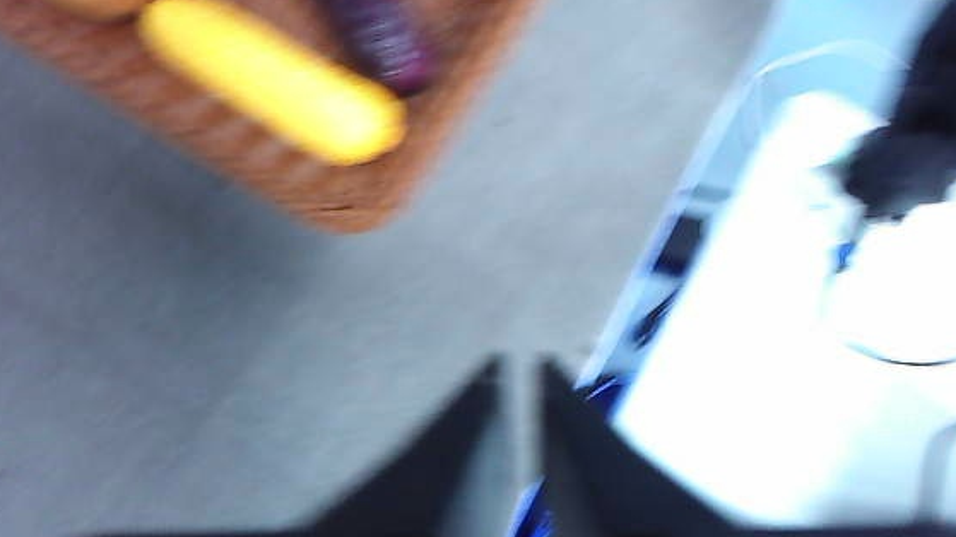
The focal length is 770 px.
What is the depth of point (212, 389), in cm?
44.2
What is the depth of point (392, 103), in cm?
41.0
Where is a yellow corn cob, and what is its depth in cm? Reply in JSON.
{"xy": [330, 112], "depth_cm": 37.9}
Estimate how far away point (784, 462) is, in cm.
46.9
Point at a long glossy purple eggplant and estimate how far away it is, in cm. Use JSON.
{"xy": [377, 29], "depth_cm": 40.4}
